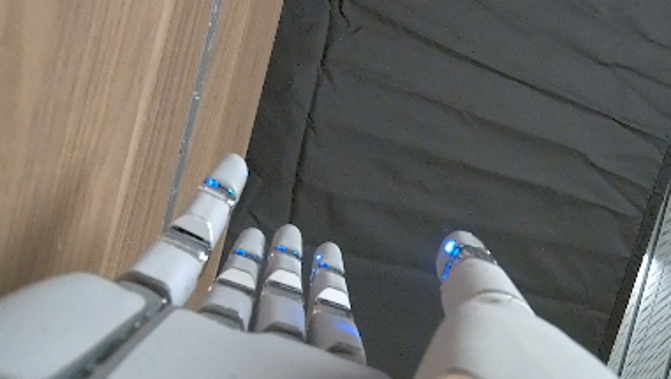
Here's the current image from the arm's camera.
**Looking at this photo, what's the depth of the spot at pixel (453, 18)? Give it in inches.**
29.1

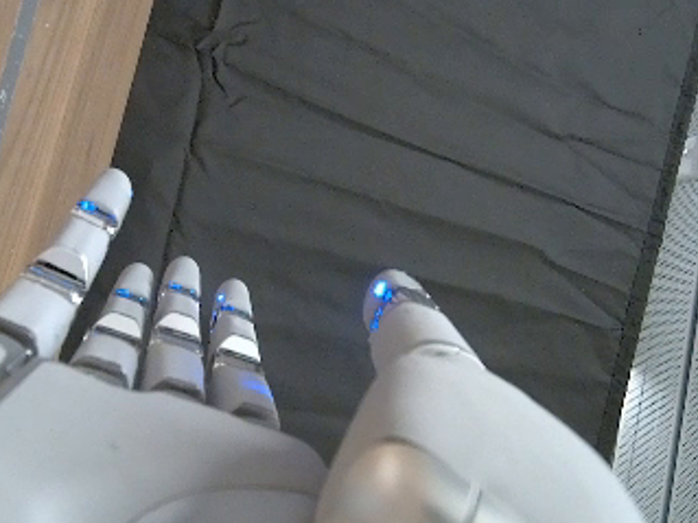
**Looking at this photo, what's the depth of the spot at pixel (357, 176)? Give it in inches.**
27.5

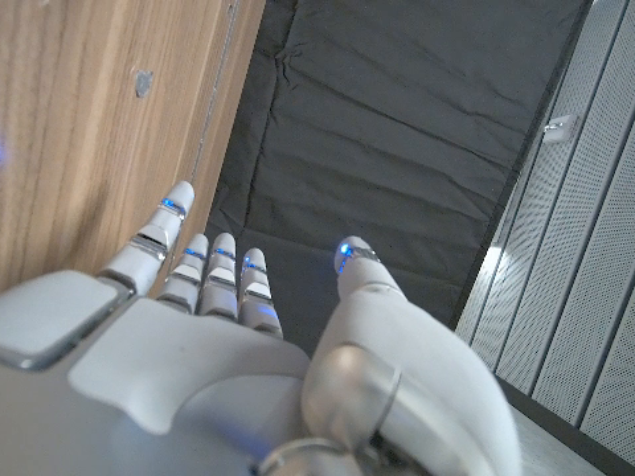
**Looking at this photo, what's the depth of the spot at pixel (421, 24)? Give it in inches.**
33.1

